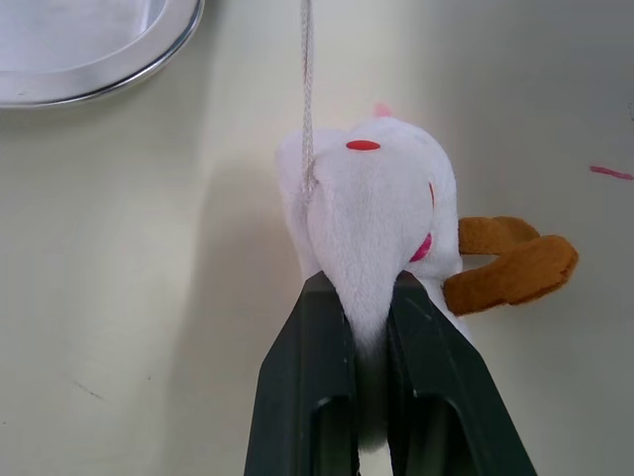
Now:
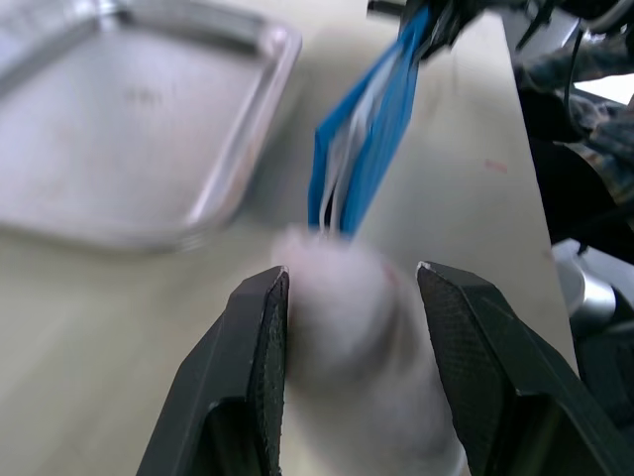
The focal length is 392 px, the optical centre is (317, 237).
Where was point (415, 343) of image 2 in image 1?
moved
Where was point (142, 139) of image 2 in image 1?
out of view
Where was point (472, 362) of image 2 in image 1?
on the gripper
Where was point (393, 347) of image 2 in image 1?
moved
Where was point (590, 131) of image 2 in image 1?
out of view
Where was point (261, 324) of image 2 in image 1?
on the gripper
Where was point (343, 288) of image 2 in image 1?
moved
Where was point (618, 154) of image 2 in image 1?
out of view
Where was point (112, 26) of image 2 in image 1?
out of view
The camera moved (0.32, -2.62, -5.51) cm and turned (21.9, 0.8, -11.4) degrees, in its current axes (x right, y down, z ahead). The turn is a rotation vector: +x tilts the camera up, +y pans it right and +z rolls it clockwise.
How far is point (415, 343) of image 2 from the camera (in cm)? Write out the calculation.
In image 1: it moved, so can't triangulate
Estimated depth ≈ 8.7 cm
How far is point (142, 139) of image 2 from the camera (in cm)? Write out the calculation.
In image 1: out of view, so can't triangulate
Estimated depth ≈ 25.9 cm
